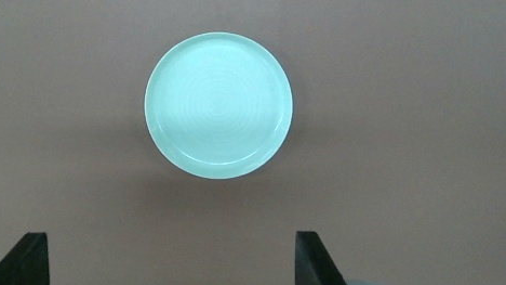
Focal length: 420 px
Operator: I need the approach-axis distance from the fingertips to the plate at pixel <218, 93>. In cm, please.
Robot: 37.1
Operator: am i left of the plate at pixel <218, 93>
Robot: yes
